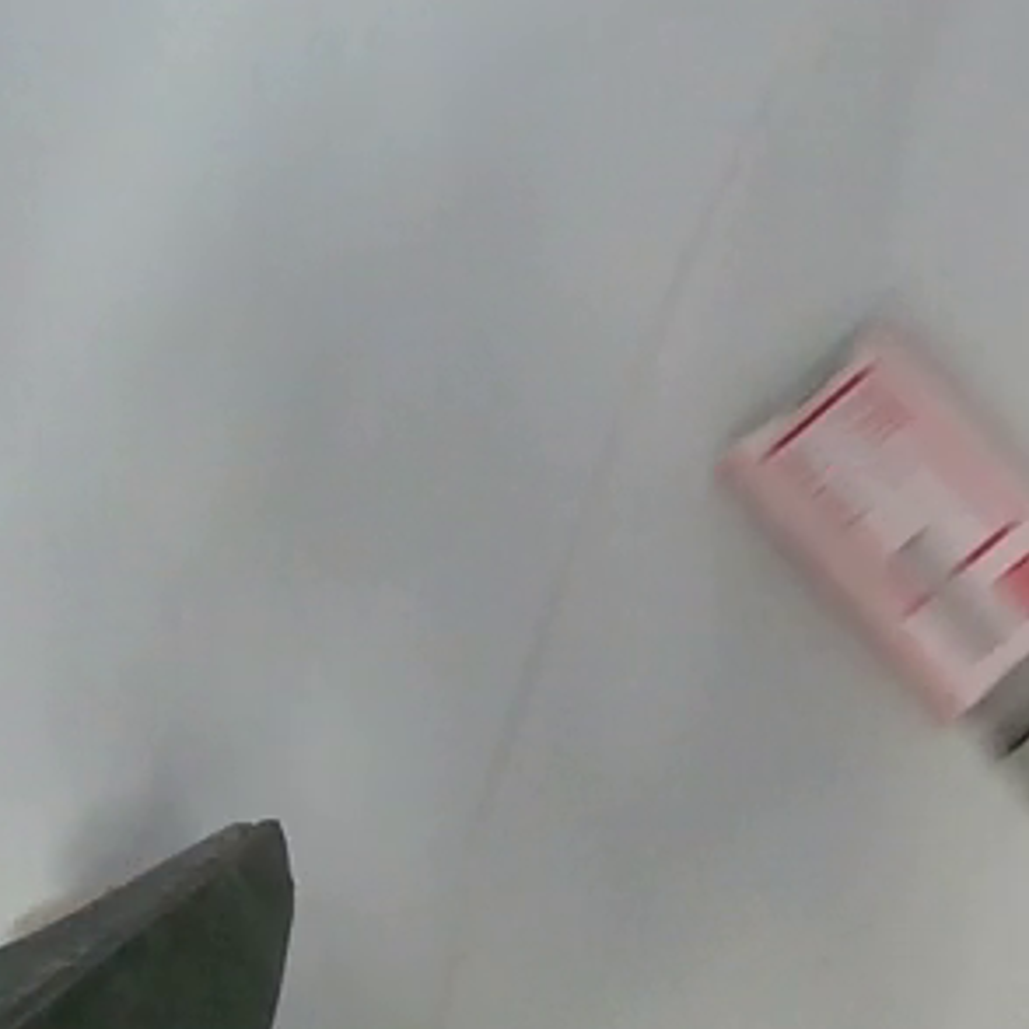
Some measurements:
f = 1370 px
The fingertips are 11.6 cm off the table.
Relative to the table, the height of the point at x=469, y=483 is 0.0 cm.
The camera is 26.6 cm above the table.
